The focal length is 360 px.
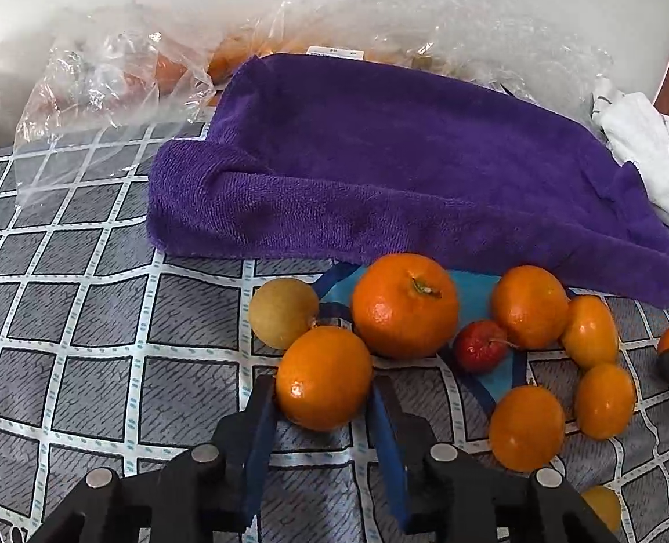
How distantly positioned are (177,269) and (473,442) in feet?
0.474

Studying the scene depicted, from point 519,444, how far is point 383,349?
0.062 metres

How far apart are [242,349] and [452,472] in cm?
9.2

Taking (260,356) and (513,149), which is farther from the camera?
(513,149)

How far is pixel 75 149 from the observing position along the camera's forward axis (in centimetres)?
20.0

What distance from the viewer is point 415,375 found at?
0.137 m

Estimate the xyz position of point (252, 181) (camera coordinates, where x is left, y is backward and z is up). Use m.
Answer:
(0.034, -0.141, 0.037)

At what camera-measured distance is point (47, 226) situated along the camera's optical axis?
162 mm

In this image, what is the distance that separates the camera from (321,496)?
0.326 ft

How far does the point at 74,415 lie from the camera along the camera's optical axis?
0.334 feet

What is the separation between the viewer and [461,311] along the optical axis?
6.29 inches

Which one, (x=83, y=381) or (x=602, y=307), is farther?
(x=602, y=307)

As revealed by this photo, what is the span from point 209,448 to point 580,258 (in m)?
0.199

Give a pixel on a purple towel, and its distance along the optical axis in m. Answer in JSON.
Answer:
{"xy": [404, 171], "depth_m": 0.220}

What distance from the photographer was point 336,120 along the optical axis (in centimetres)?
25.3

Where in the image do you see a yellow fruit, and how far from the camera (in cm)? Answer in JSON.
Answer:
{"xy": [284, 312], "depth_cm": 12.5}

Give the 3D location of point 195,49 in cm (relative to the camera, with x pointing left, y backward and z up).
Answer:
(11.4, -24.2, 19.0)

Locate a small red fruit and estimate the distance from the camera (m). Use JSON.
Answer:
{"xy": [480, 354], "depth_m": 0.131}

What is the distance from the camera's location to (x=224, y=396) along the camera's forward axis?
0.118m

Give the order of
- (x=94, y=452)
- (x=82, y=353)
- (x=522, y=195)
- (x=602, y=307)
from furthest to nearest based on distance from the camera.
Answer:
(x=522, y=195), (x=602, y=307), (x=82, y=353), (x=94, y=452)
